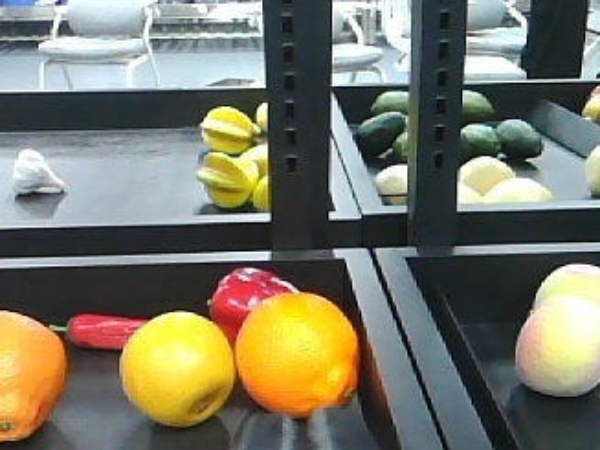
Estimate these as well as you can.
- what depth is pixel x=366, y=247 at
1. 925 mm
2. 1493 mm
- 1.
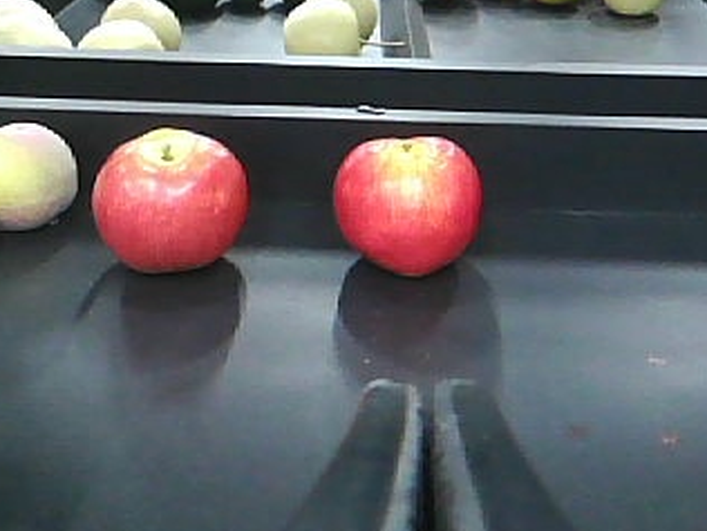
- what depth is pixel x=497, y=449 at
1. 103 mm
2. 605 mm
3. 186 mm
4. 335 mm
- 1.
